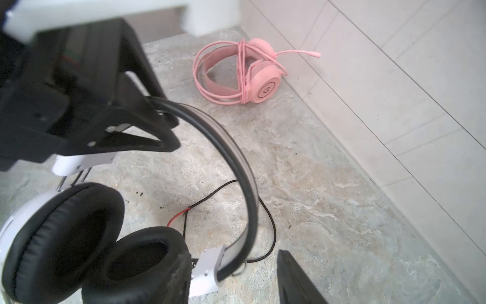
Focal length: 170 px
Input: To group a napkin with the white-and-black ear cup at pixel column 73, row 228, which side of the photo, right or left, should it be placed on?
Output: Left
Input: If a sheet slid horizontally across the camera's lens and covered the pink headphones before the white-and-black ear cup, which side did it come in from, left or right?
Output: Right
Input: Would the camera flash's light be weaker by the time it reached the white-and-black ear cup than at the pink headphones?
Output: No
